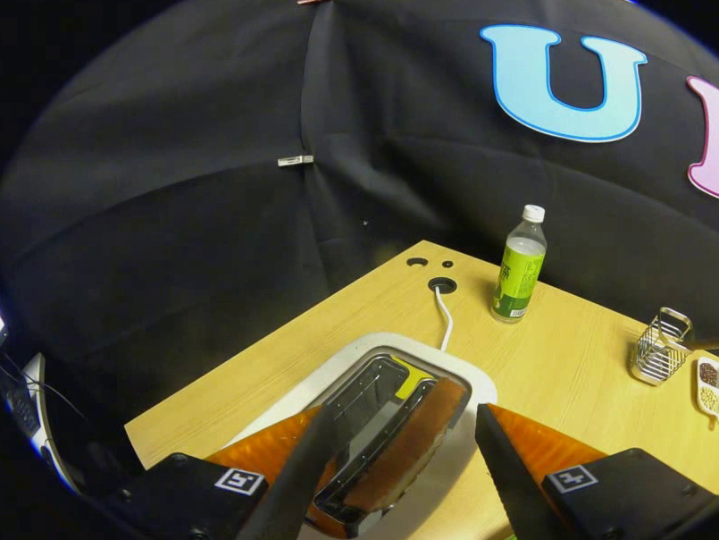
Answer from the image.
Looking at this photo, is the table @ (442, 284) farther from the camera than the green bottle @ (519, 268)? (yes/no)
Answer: yes
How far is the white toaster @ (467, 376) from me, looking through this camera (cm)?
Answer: Somewhere near 16.6cm.
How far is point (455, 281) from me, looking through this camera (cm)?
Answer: About 57.0cm from the camera.
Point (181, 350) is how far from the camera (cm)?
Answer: Around 68.7cm.
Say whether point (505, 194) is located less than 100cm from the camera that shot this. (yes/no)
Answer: yes
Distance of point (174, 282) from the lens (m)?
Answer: 0.636m, roughly.
